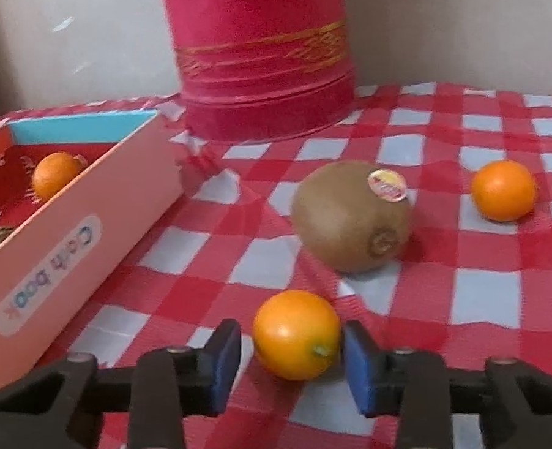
How much farther from the camera is the box at [71, 247] than the spot at [440, 413]?
Answer:
0.139 m
I need to know which of the kiwi at [350, 217] and the spot at [263, 41] is farther from the camera.
Answer:
the spot at [263, 41]
What depth does the camera see the spot at [24, 302] at?
Answer:
0.183 m
